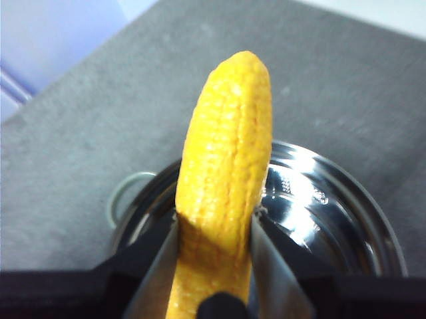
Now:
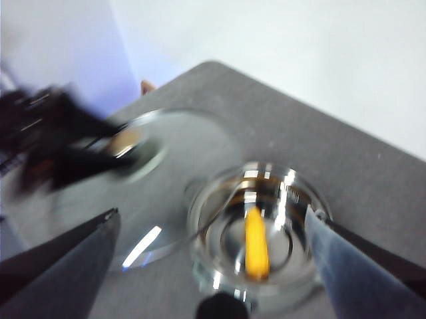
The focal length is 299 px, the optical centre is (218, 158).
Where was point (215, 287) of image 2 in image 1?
out of view
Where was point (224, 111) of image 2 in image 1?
[215, 47]
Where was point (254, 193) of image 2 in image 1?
hidden
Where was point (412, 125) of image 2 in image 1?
out of view
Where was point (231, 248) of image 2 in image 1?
hidden
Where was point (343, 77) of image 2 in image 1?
out of view
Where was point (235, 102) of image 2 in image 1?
[232, 30]
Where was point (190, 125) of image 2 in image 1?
[165, 75]
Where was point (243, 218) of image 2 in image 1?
hidden
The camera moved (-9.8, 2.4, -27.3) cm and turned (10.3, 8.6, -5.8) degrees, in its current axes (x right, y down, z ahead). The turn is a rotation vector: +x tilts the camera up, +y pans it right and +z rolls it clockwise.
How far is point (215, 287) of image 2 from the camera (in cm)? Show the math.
Match in image 1: out of view, so can't triangulate
Estimated depth ≈ 45.6 cm
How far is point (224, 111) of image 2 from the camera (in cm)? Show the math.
Match in image 1: (215, 47)
Lens distortion: small
Corrected for the turn = (215, 47) rotated by (-10.3, -8.6, 5.8) degrees = (179, 102)
Shift in x = 179 - 224 = -45 px
Pixels from centre = 179 - 218 = -39 px
Depth = (focal length × move right - pixels from centre × move ahead) / shift = (299 × (-9.8) - (-39) × (-27.3)) / (-45) = (-2930.2 - 1064.7) / (-45) = -3994.9 / (-45) = 88.8 cm
